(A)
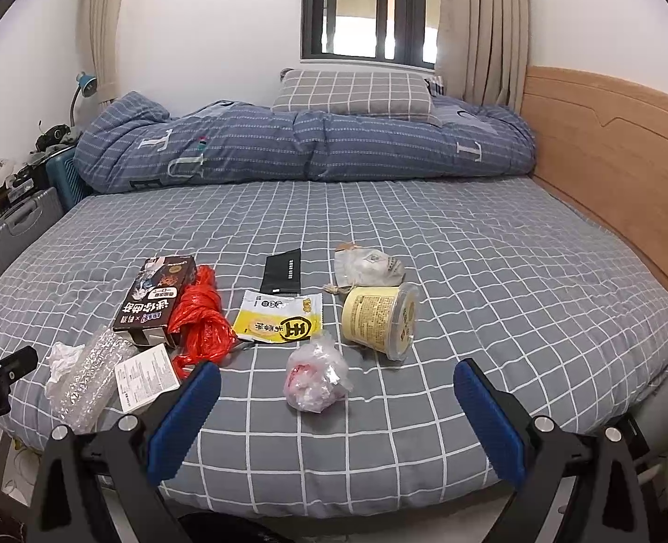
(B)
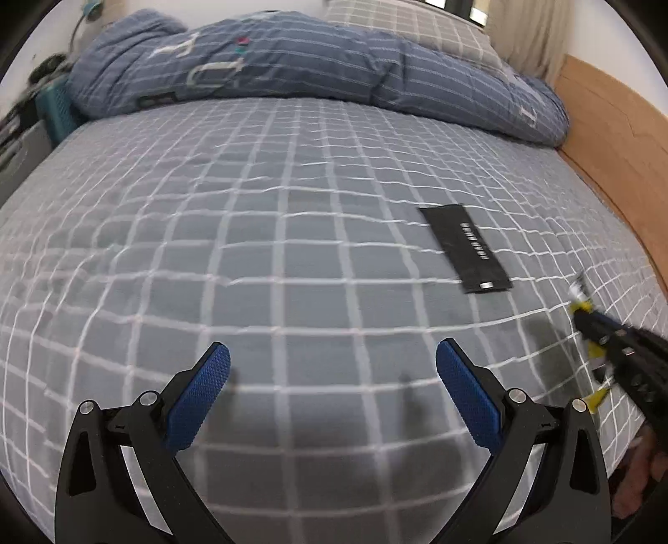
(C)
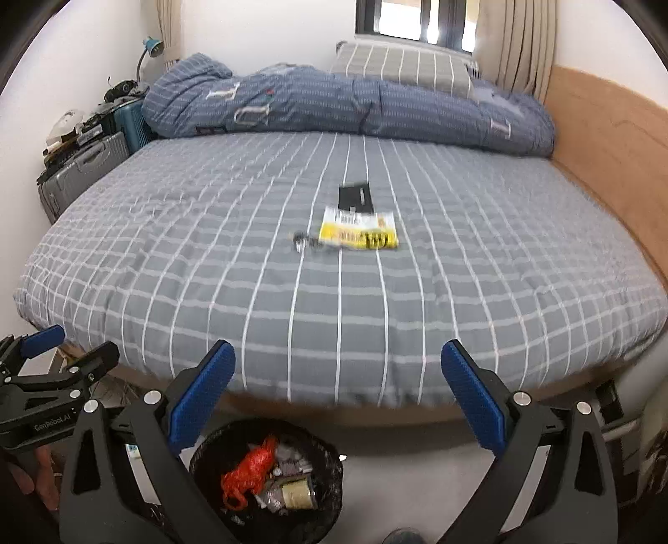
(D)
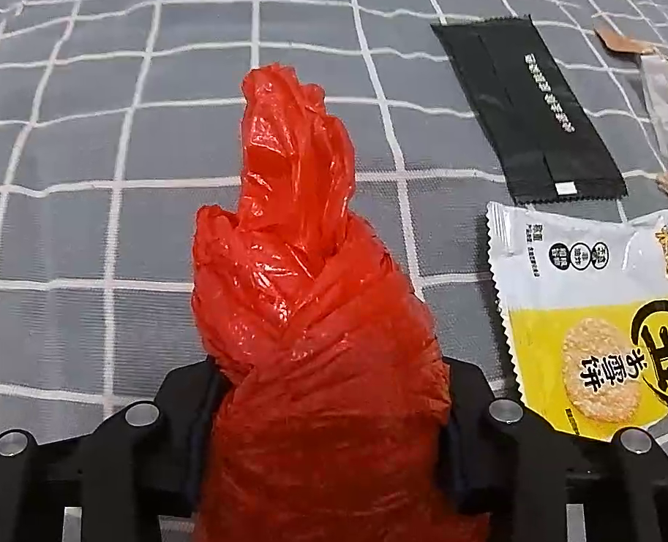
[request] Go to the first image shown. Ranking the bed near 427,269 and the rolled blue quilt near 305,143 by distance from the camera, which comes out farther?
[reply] The rolled blue quilt
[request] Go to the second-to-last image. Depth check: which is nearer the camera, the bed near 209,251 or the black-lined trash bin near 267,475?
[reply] The bed
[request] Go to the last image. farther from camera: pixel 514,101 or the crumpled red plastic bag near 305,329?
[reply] Pixel 514,101
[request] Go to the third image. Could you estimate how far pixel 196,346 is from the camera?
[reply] 244 mm
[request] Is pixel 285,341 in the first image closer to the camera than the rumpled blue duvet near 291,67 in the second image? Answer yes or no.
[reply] Yes
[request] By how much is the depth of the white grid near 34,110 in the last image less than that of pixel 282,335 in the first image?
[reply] 188 mm
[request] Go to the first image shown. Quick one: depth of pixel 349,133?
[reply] 817 mm
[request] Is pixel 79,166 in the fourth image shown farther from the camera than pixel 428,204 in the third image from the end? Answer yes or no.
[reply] No
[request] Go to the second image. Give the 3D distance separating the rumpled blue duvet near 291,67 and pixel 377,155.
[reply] 366 mm
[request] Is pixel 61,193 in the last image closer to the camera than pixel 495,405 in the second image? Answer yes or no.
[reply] No
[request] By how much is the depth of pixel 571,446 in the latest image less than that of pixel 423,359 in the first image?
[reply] 240 mm
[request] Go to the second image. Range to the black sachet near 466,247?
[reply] 218 mm
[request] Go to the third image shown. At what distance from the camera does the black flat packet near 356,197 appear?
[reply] 452 mm
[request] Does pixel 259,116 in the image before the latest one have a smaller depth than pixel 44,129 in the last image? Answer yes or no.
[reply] No
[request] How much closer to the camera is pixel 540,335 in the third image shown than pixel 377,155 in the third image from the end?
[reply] 80 mm
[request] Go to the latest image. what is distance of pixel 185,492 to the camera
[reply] 64 mm
